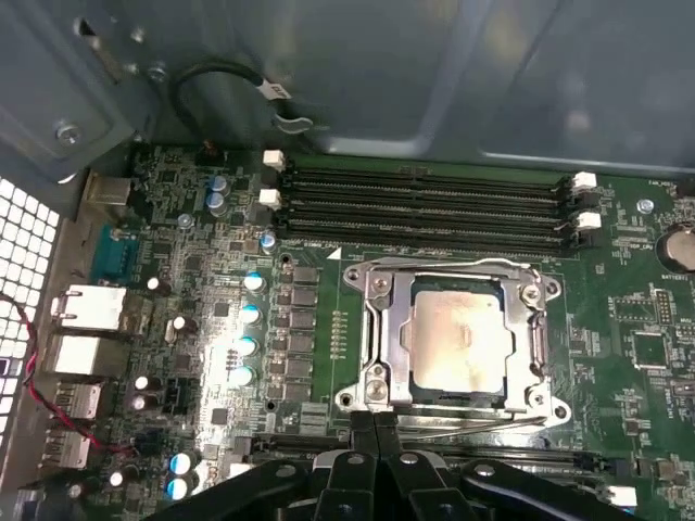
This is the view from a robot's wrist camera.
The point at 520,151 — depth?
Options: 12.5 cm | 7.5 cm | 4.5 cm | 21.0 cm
21.0 cm
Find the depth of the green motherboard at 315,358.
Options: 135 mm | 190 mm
190 mm
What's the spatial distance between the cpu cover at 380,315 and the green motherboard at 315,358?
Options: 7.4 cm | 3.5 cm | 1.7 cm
3.5 cm
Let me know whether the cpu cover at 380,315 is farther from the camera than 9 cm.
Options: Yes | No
Yes
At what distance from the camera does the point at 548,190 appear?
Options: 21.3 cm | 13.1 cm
21.3 cm
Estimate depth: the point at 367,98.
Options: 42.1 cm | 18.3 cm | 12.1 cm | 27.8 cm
18.3 cm
